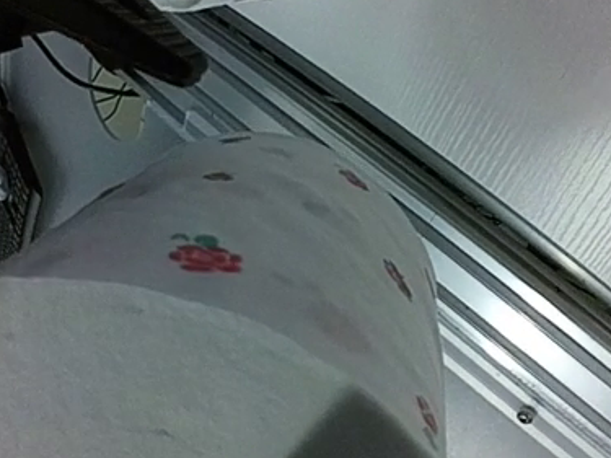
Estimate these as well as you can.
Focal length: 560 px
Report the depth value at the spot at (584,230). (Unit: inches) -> Approximately 10.7 inches.
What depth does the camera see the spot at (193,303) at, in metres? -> About 0.058 metres.
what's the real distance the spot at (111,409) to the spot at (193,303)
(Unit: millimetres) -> Just about 19 millimetres.
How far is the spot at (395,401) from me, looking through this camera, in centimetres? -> Approximately 6.3 centimetres.
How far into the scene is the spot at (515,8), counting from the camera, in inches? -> Its depth is about 9.9 inches.
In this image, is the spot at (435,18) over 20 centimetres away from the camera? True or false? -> true
